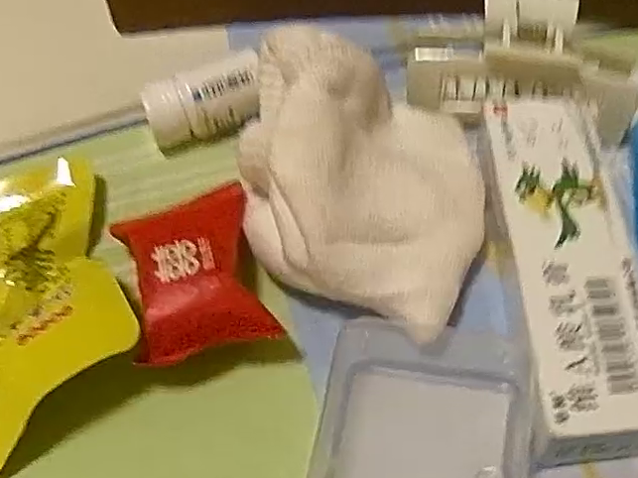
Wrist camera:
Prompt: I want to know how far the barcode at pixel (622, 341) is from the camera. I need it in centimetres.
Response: 21 centimetres

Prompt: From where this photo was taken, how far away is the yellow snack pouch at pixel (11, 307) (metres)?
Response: 0.21 metres

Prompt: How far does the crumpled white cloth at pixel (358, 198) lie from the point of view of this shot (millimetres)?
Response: 216 millimetres

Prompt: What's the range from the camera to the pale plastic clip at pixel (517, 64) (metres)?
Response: 0.25 metres

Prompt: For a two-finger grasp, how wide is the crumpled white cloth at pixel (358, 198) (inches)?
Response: 3 inches

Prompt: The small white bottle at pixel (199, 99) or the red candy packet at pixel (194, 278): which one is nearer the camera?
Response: the red candy packet

